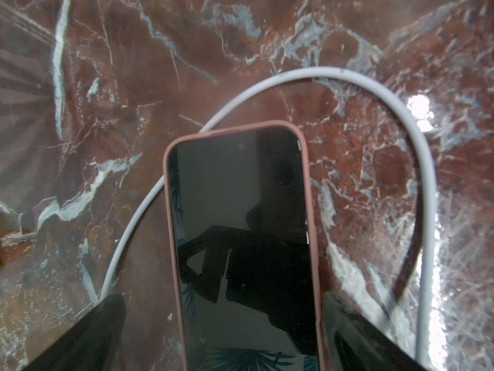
Input: pointing at the pink-cased phone: required horizontal and vertical move
Measure in cm. Answer in a sentence.
Output: Aiming the tool tip at the pink-cased phone without moving forward requires 2.8 centimetres to the right and 6.6 centimetres up.
Input: What distance along the pointing axis separates the jaws from the pink-cased phone? Measure in cm. Answer in a sentence.
Output: Along the gripper's pointing direction, the pink-cased phone lies ahead of the fingertips by 4.6 centimetres.
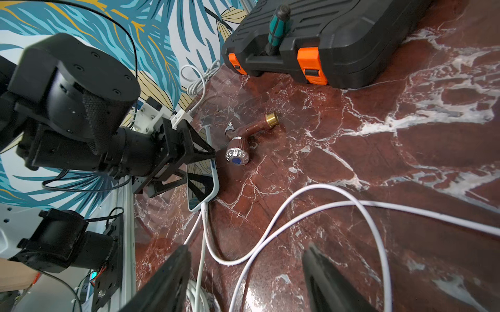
Input: pointing at the case: required horizontal and vertical move
Measure in cm. Answer in a sentence.
Output: Aiming the tool tip at the case without moving forward requires 10.5 centimetres to the right and 10.8 centimetres up.
Input: What distance along the pointing axis separates the jaws from the phone? Measure in cm. Answer in a sentence.
Output: Along the gripper's pointing direction, the phone lies ahead of the fingertips by 19.3 centimetres.
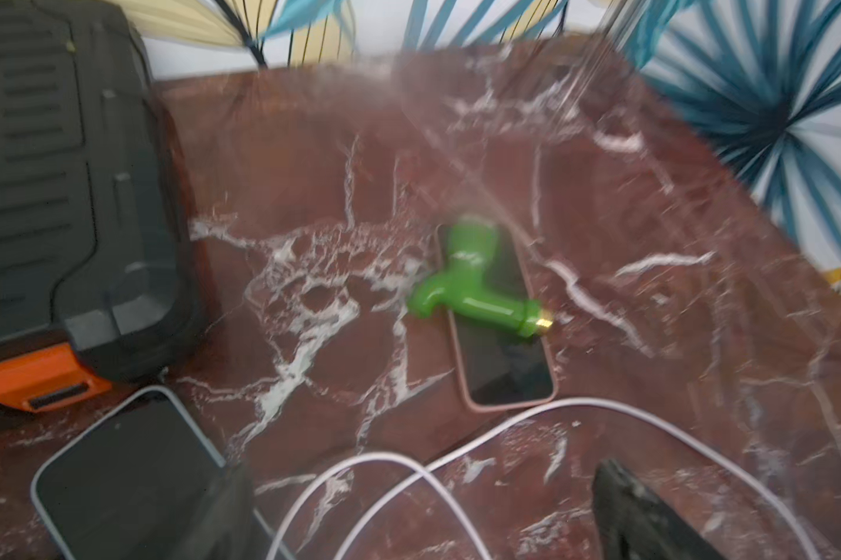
Input: What distance along the pointing axis separates the jaws from the green nozzle? Measure in cm. Answer in a sentence.
Output: Along the gripper's pointing direction, the green nozzle lies ahead of the fingertips by 19.2 centimetres.
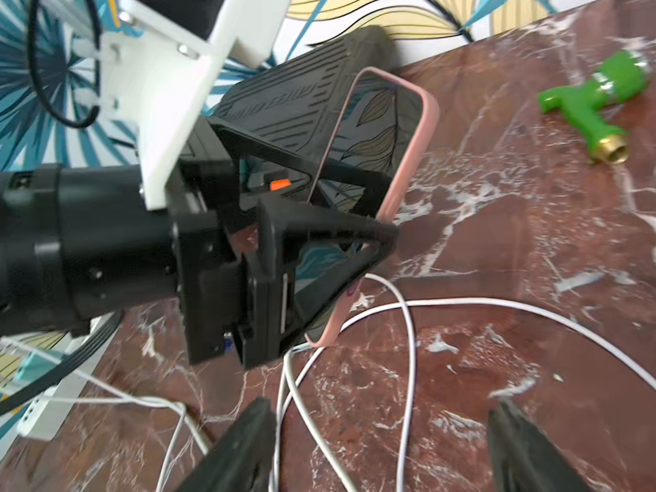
Input: What distance along the pointing axis separates the jaws from the pink-cased phone? Measure in cm. Answer in a sentence.
Output: Along the gripper's pointing direction, the pink-cased phone lies ahead of the fingertips by 11.5 centimetres.
